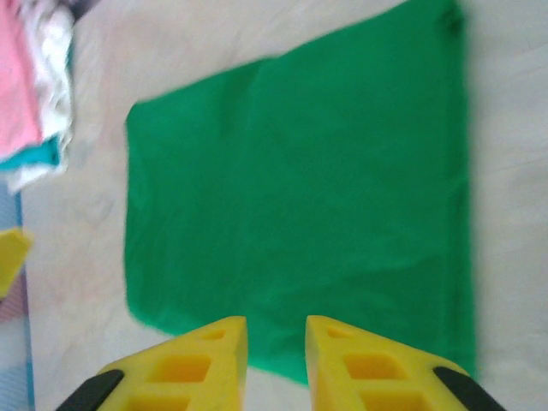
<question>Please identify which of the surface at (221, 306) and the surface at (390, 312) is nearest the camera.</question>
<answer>the surface at (390, 312)</answer>
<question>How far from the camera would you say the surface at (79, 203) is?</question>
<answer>0.442 m</answer>
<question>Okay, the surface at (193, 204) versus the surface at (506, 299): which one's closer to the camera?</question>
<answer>the surface at (506, 299)</answer>
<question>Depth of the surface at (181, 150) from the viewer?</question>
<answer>0.283 m</answer>
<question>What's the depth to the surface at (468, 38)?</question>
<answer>0.166 m</answer>
